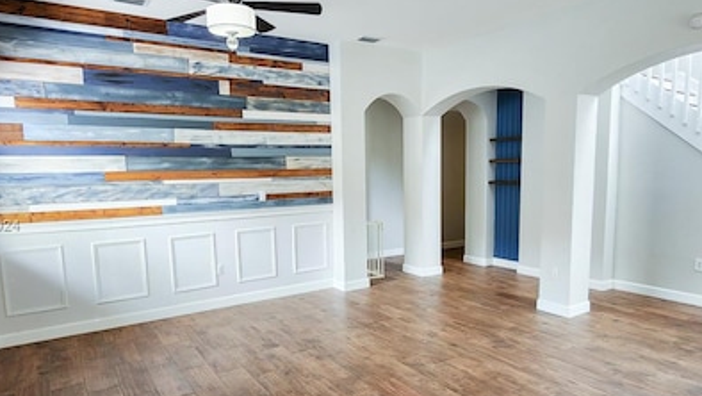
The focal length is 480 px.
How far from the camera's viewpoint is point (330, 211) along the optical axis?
5.86 m

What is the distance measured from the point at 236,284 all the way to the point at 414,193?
2.71 m

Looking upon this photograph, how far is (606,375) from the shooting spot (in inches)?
129

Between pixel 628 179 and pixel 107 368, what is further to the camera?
pixel 628 179

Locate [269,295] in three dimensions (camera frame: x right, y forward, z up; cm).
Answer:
(-92, 543, -112)

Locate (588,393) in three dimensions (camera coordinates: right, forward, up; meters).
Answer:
(1.55, 3.01, -1.28)

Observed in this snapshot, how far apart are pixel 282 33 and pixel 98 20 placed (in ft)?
5.65

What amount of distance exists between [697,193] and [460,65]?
282 cm

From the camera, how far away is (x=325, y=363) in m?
3.60

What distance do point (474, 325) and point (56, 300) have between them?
3802mm

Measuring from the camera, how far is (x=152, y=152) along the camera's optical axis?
4694 mm

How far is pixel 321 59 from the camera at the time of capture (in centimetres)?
568

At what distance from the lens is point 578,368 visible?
11.1ft

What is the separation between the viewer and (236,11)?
127 inches

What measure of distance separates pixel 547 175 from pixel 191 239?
366 cm

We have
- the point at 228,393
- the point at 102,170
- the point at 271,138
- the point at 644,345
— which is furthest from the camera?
the point at 271,138

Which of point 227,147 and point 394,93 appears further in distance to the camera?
point 394,93

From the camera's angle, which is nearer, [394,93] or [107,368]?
[107,368]

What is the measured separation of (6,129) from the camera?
408cm

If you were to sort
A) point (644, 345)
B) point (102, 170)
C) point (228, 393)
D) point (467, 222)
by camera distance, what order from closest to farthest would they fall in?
point (228, 393) < point (644, 345) < point (102, 170) < point (467, 222)

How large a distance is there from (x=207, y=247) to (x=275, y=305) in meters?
0.95

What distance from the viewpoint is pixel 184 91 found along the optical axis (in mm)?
4855

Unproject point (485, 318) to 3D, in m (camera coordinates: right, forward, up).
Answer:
(1.32, 4.57, -1.18)
